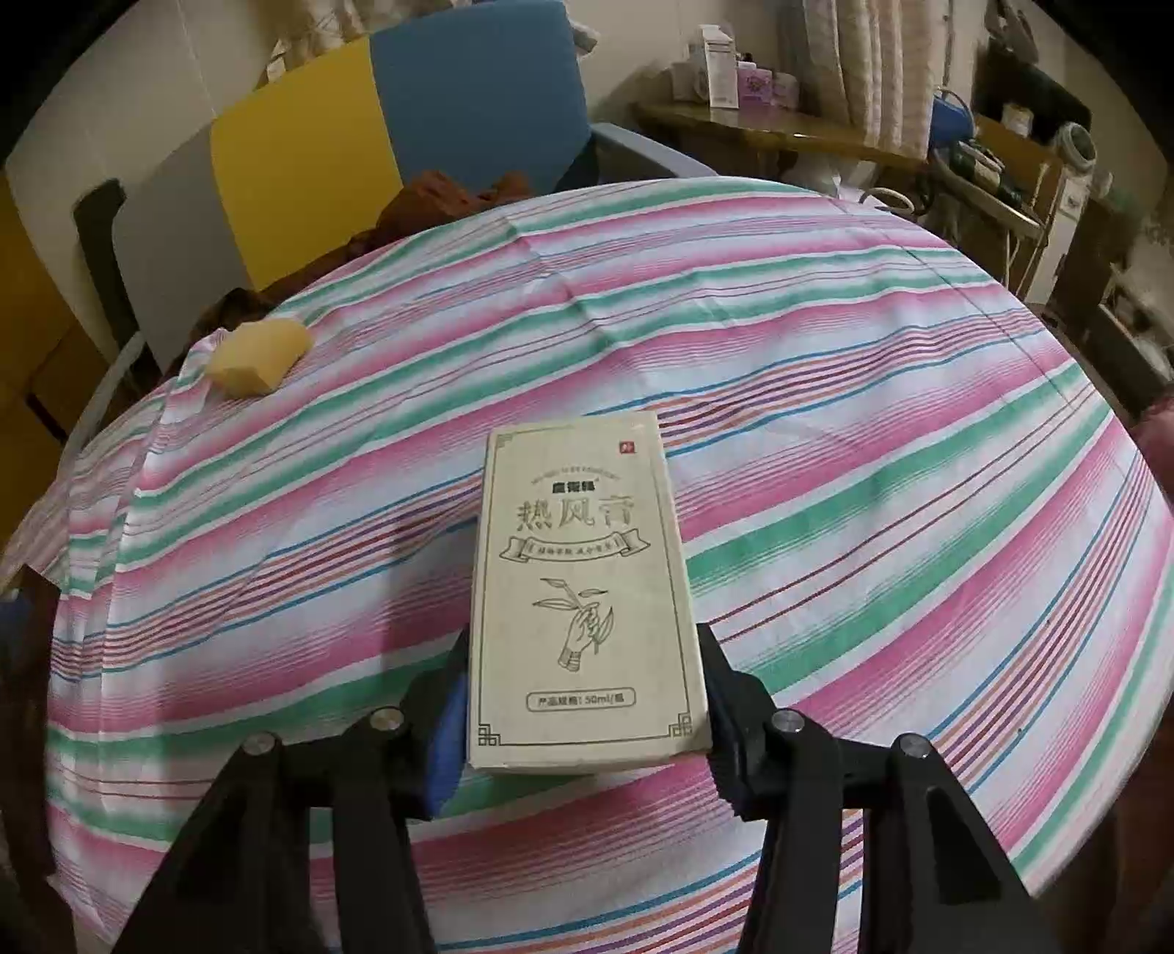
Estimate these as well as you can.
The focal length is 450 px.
How wide does the hand have to open to take the beige box located at (585, 657)?
1) 27 mm
2) 50 mm
3) 15 mm

2

